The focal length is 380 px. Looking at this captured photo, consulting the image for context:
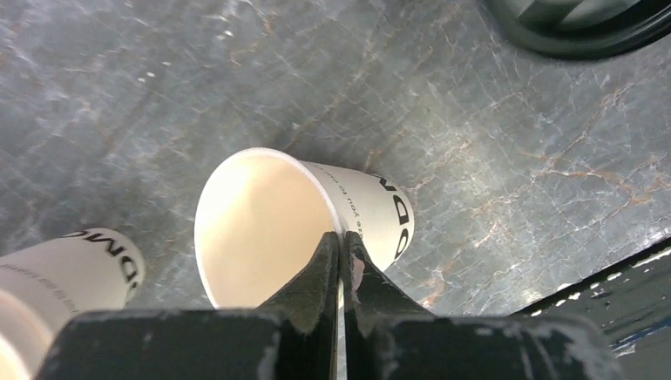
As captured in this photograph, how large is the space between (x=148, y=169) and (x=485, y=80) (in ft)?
0.809

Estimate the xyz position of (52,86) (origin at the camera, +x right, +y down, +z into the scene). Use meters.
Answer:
(-0.194, -0.071, 0.263)

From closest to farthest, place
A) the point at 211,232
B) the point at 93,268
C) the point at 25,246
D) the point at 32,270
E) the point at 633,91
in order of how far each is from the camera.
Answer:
1. the point at 211,232
2. the point at 32,270
3. the point at 93,268
4. the point at 633,91
5. the point at 25,246

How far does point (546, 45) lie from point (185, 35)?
0.798 ft

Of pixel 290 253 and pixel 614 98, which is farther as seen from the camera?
pixel 614 98

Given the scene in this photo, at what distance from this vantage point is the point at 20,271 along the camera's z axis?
19.7cm

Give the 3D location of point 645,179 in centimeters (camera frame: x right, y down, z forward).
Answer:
(23.0, -0.7, 27.0)

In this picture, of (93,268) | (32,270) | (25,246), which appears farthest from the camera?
(25,246)

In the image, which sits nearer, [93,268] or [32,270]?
[32,270]

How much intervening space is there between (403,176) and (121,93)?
0.205 meters

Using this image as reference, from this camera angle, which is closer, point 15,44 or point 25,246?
point 15,44

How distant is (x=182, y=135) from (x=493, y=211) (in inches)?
9.16

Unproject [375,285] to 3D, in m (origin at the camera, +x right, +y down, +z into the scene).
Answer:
(0.010, 0.023, 0.091)

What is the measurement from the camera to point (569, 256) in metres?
0.284

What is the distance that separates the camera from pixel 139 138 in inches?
10.61

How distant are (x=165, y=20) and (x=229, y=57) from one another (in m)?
0.047

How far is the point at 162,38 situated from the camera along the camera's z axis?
0.254 metres

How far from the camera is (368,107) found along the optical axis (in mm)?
262

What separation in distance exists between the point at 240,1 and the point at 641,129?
294 mm

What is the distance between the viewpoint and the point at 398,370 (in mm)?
31

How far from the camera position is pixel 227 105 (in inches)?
10.37

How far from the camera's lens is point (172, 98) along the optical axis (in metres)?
0.263

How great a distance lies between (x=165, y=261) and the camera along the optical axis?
11.44 inches
